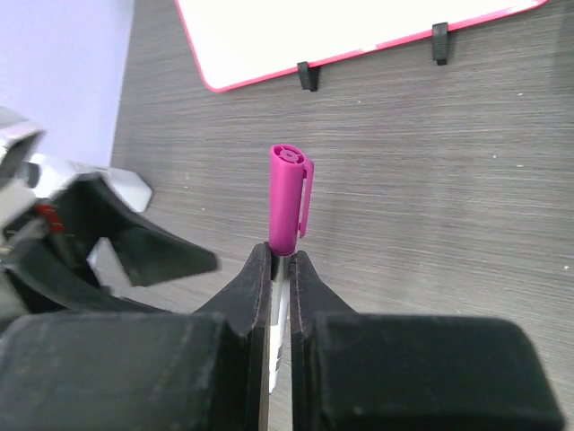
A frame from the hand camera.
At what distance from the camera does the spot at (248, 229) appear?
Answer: 47.2 centimeters
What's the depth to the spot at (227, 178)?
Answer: 50.4 centimeters
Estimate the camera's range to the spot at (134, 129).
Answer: 65.0 centimeters
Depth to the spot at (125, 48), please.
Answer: 69.5 centimeters
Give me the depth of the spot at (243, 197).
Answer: 48.3 centimeters
